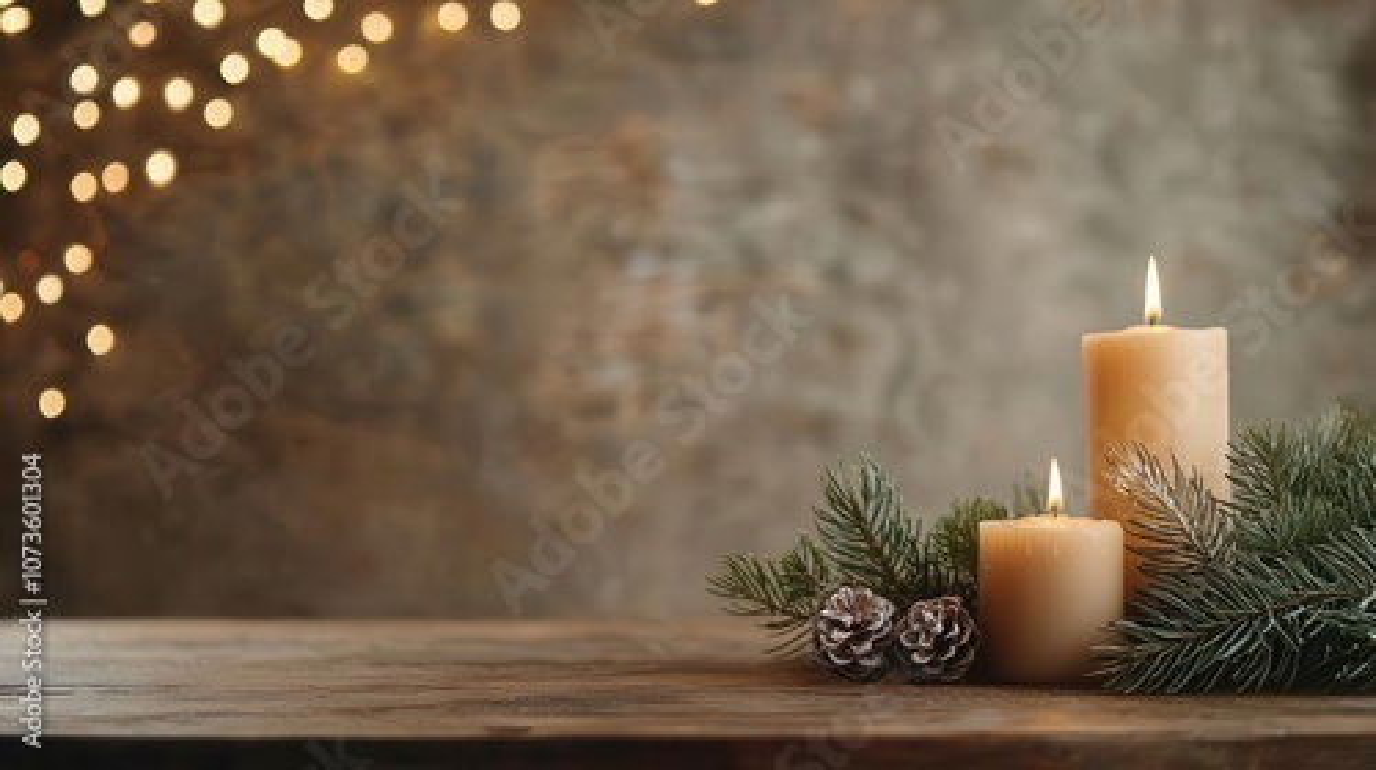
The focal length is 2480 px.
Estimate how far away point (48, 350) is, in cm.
195.5
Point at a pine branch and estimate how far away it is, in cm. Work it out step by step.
Pixel: (873, 534)
Opposite edges: (829, 468), (915, 598)
Size in the image = √((915 − 829)² + (598 − 468)²) = 156 px
Actual size ≈ 8.2 cm
Distance from the camera = focal length × actual size ÷ size in the image = 2480 × 8.2 ÷ 156 = 130.4 cm
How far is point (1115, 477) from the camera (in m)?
1.253
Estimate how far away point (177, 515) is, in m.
1.968
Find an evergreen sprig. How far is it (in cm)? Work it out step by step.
Pixel: (857, 556)
Opposite edges: (711, 592), (1008, 510)
Size in the image = √((1008 − 711)² + (592 − 510)²) = 308 px
Actual size ≈ 16.4 cm
Distance from the camera = focal length × actual size ÷ size in the image = 2480 × 16.4 ÷ 308 = 132.1 cm
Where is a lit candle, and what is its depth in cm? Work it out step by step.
Pixel: (1154, 405)
Opposite edges: (1129, 598), (1154, 259)
Size in the image = √((1154 − 1129)² + (598 − 259)²) = 340 px
Actual size ≈ 17.3 cm
Distance from the camera = focal length × actual size ÷ size in the image = 2480 × 17.3 ÷ 340 = 126.2 cm
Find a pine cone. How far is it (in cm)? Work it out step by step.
Pixel: (854, 633)
Opposite edges: (851, 680), (860, 589)
Size in the image = √((860 − 851)² + (680 − 589)²) = 91 px
Actual size ≈ 4.6 cm
Distance from the camera = focal length × actual size ÷ size in the image = 2480 × 4.6 ÷ 91 = 125.4 cm
